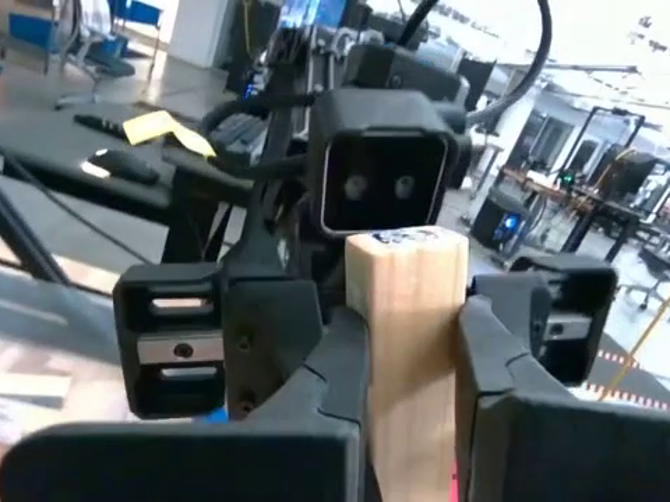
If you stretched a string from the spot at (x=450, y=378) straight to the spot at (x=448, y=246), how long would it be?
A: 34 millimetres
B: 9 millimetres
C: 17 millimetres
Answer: A
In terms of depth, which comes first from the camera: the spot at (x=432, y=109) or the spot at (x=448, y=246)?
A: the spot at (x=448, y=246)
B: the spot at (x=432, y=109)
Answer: A
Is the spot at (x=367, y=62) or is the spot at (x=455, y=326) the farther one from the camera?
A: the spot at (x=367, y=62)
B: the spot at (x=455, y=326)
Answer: A
